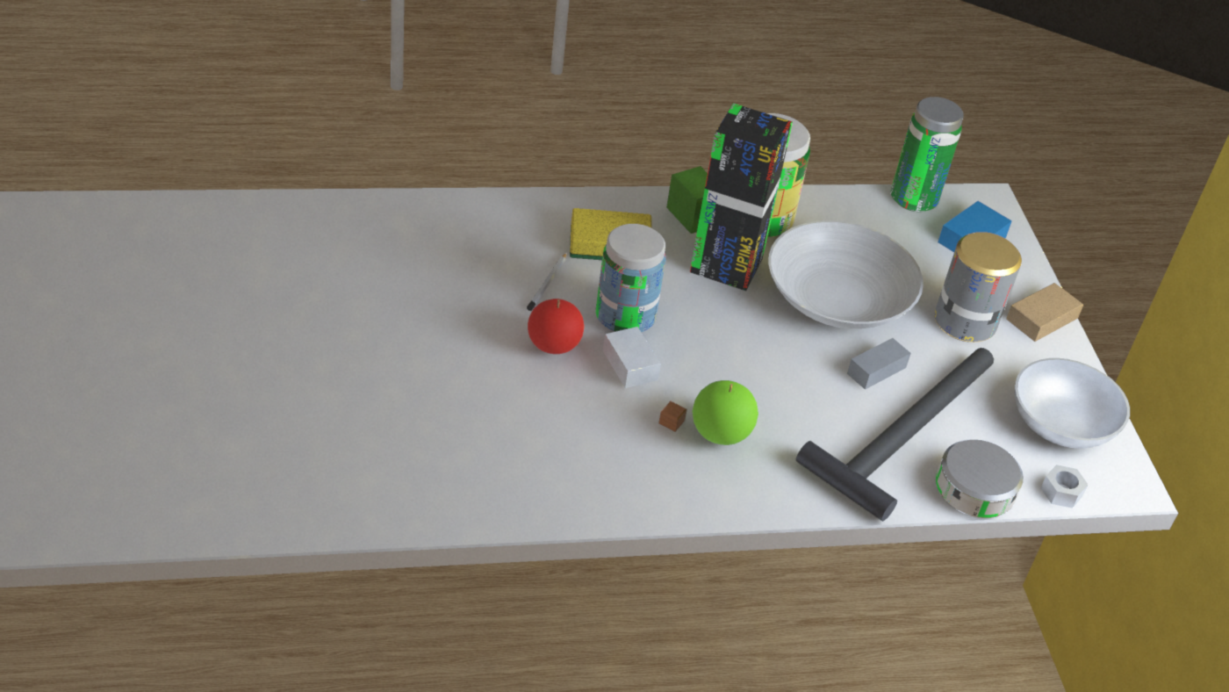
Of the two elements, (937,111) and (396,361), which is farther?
(937,111)

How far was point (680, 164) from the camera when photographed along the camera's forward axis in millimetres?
3486

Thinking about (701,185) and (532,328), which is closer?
(532,328)

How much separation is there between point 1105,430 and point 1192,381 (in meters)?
0.519

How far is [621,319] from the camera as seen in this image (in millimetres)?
1741

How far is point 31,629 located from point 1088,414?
1.636 m

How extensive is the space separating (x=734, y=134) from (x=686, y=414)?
1.019 feet

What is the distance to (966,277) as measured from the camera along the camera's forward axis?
5.759 ft

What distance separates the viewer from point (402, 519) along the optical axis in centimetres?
154.0

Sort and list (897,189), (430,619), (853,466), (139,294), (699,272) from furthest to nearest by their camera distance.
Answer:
1. (430,619)
2. (897,189)
3. (699,272)
4. (139,294)
5. (853,466)

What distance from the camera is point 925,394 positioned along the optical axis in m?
1.714

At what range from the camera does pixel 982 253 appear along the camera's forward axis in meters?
1.758

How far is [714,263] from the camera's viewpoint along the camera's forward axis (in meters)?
1.829

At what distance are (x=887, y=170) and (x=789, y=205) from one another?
1730mm

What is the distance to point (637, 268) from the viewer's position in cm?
169.3

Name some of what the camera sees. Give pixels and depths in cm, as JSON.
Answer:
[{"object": "cube", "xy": [672, 416], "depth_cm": 165.1}]

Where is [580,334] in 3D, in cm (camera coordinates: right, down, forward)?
(-3.7, -1.3, 170.8)

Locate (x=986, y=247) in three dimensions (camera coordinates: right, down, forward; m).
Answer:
(0.417, -0.111, 1.767)
